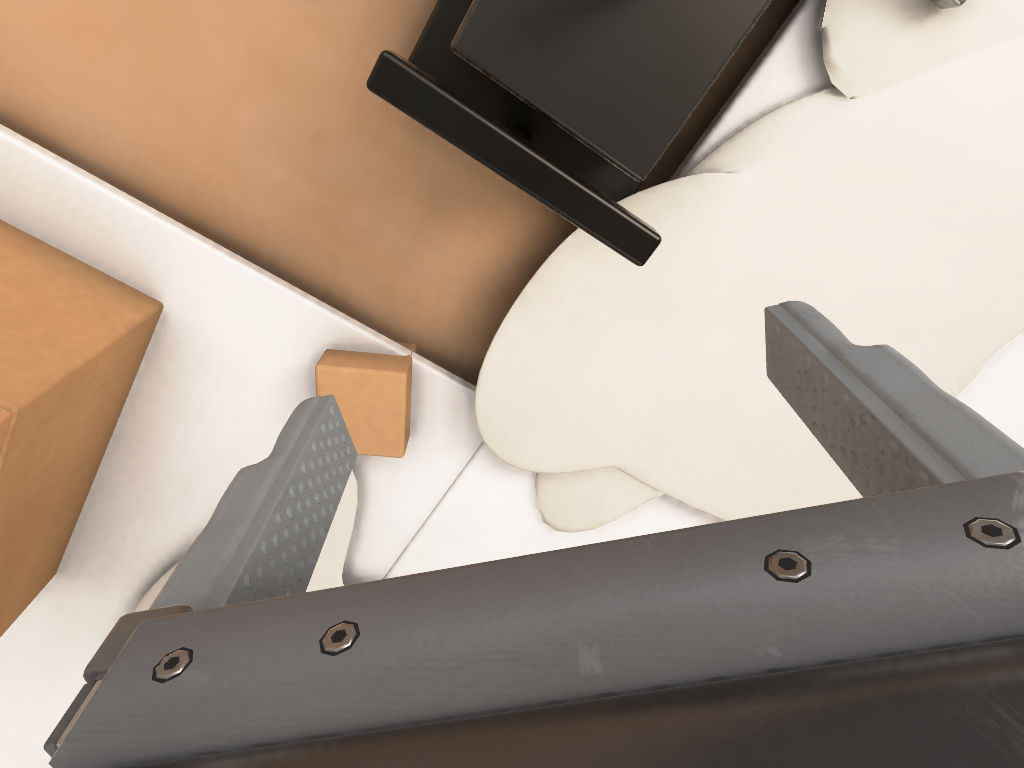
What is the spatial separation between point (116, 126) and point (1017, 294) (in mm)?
379

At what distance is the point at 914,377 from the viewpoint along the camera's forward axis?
0.11 m

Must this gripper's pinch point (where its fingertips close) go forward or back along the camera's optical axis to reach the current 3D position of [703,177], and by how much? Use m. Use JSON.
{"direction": "forward", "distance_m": 0.078}

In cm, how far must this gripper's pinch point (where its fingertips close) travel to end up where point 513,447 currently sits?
13.5

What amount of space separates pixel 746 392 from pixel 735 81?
0.13m

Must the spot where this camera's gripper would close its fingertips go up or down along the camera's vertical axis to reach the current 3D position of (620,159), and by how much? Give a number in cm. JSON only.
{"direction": "up", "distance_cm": 6.9}

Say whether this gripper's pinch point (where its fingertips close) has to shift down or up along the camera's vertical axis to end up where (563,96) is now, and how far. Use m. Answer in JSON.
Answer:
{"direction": "up", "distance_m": 0.085}

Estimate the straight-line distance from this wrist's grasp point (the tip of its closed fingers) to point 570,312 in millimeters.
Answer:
107

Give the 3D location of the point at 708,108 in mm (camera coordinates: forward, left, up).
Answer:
(255, -80, 112)

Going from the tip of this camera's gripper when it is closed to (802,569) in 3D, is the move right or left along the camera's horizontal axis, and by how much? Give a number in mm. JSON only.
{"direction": "right", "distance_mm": 21}

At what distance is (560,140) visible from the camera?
0.791 ft

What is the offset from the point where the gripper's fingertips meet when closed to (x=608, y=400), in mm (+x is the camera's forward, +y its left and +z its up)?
(119, -34, -7)

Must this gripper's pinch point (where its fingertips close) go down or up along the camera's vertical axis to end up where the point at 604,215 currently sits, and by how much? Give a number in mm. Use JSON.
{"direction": "up", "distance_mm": 52}

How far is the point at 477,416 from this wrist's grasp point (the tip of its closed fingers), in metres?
0.13

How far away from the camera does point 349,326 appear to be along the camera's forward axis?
28.1 centimetres

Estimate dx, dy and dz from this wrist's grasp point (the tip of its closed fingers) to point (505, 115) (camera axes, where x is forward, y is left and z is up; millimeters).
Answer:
(73, 12, 102)

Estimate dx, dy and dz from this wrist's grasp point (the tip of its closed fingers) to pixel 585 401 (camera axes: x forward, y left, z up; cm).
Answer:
(12.0, -2.4, -0.8)

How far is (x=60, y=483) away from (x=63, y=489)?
0.01 metres

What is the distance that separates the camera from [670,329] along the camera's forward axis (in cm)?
26.8

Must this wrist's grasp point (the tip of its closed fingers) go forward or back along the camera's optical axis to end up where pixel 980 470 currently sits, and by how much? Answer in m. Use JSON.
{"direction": "back", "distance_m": 0.074}
